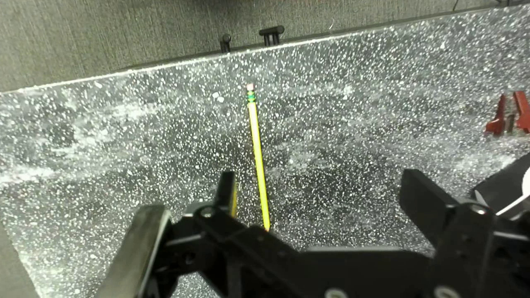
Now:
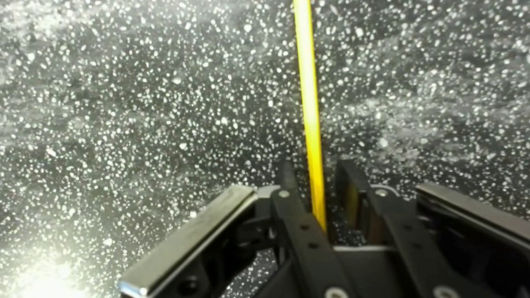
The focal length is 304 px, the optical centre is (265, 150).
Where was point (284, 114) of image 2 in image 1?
[245, 150]
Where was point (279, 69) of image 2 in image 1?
[242, 131]
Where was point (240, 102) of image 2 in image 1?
[224, 145]
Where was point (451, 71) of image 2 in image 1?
[317, 130]
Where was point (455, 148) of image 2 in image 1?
[323, 162]
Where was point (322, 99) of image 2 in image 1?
[262, 143]
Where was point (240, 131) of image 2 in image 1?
[224, 159]
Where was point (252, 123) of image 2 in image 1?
[230, 155]
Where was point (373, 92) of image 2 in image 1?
[285, 139]
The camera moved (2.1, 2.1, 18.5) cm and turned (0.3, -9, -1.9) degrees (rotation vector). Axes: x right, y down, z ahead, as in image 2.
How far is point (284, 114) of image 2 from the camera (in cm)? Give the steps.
Same point in image 1: (245, 150)
Lens distortion: small
With the camera's turn undone = (245, 150) rotated by (-0.3, 9, 1.9) degrees = (293, 152)
Shift in y = 152 − 114 = 38 px
Pixels from centre = 152 − 150 = 2 px
Depth = (focal length × move down − pixels from centre × move ahead) / shift = (304 × 2.1 − 2 × 18.5) / 38 = (638.4 − 37) / 38 = 601.4 / 38 = 15.8 cm
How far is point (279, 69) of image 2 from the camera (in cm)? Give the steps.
Same point in image 1: (242, 131)
Lens distortion: small
With the camera's turn undone = (242, 131) rotated by (-0.3, 9, 1.9) degrees = (290, 133)
Shift in y = 133 − 69 = 64 px
Pixels from centre = 133 − 150 = -17 px
Depth = (focal length × move down − pixels from centre × move ahead) / shift = (304 × 2.1 − (-17) × 18.5) / 64 = (638.4 − (-314.5)) / 64 = 952.9 / 64 = 14.9 cm
